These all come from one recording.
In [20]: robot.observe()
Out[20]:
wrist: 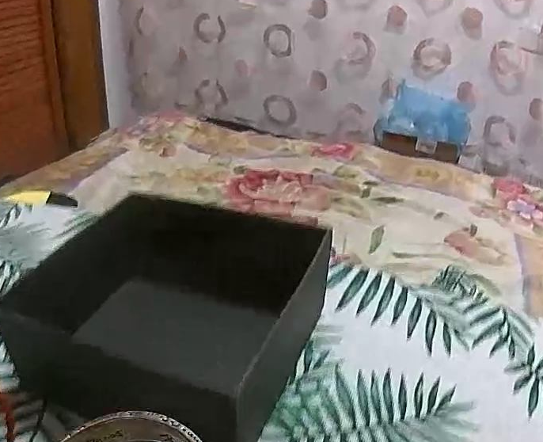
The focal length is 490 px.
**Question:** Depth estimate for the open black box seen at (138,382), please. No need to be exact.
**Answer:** 17 centimeters.

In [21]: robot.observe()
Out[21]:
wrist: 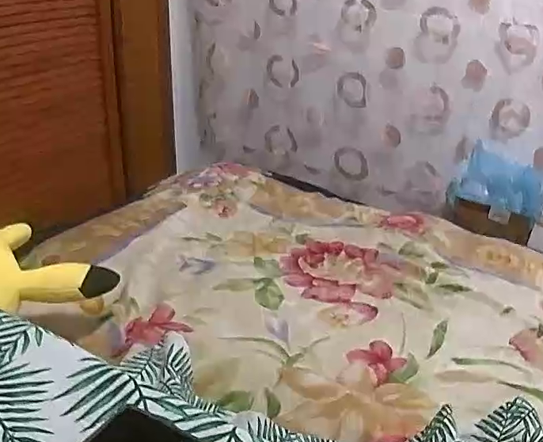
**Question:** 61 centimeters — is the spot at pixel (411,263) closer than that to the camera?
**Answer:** Nope.

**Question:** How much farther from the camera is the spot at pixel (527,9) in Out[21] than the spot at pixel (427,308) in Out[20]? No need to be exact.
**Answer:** 124 centimeters.

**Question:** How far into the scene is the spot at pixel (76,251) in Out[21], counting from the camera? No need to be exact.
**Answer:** 98 centimeters.

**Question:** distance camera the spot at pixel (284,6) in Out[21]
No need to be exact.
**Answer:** 197 centimeters.

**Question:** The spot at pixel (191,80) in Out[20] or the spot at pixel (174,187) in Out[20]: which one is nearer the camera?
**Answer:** The spot at pixel (174,187) in Out[20].

